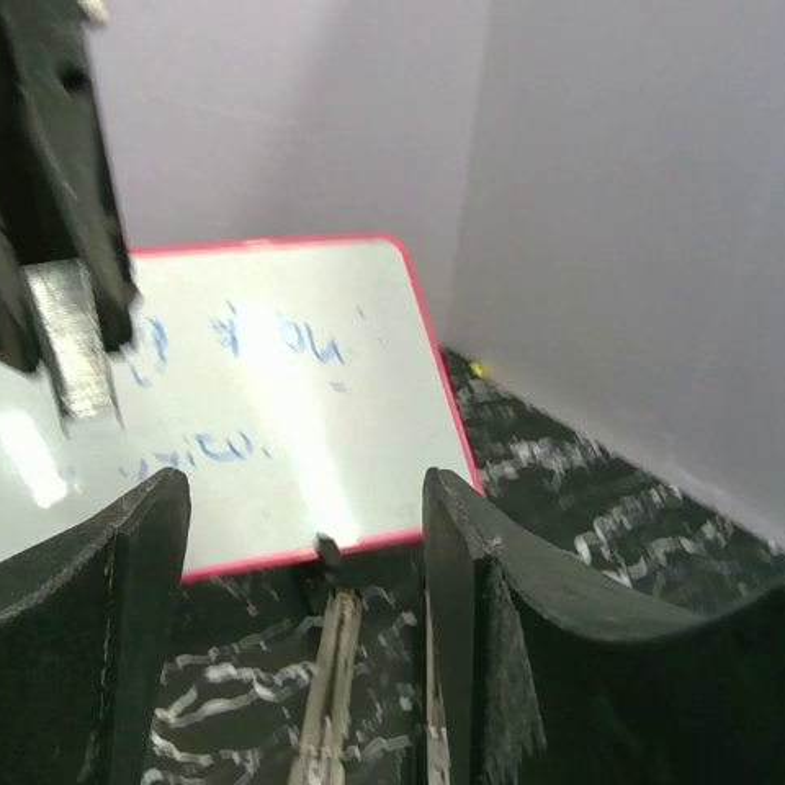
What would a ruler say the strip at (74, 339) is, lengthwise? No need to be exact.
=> 4 cm.
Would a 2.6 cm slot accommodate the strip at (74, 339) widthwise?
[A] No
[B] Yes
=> [B]
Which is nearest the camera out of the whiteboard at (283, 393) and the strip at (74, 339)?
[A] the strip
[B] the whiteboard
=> [A]
